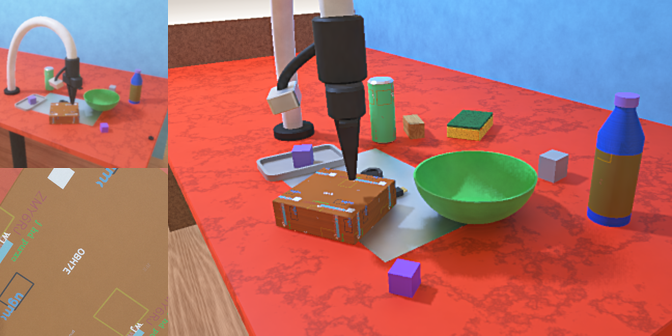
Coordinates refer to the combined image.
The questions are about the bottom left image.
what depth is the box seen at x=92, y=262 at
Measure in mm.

Its depth is about 141mm.

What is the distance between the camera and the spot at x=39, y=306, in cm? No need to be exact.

That's 14cm.

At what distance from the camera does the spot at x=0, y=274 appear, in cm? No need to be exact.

Roughly 14cm from the viewpoint.

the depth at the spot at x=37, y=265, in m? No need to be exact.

Its depth is about 0.14m.

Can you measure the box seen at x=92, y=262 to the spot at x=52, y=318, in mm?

Straight line: 40mm.

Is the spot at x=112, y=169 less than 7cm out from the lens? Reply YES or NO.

NO

